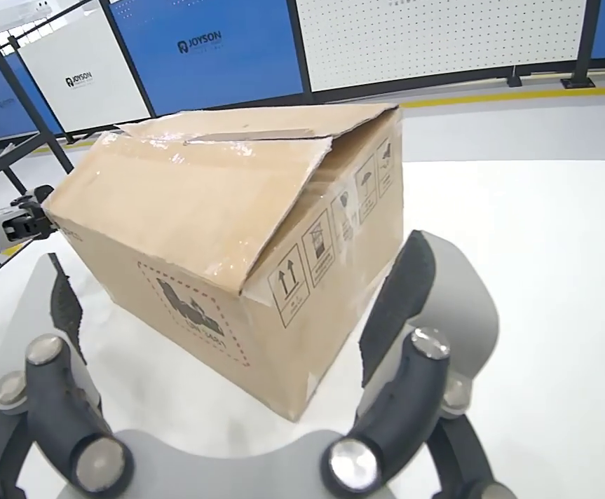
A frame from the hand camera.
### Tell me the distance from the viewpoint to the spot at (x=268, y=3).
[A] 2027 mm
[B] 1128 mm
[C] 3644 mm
A

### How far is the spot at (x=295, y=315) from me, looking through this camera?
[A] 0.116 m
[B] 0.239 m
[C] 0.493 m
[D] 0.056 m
B

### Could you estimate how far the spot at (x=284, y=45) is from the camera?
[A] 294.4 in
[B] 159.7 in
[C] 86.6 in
C

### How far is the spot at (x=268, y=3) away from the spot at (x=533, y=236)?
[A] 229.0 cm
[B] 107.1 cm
A

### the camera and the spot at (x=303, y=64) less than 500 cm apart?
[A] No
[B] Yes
B

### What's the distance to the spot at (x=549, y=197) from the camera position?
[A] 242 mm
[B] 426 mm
B

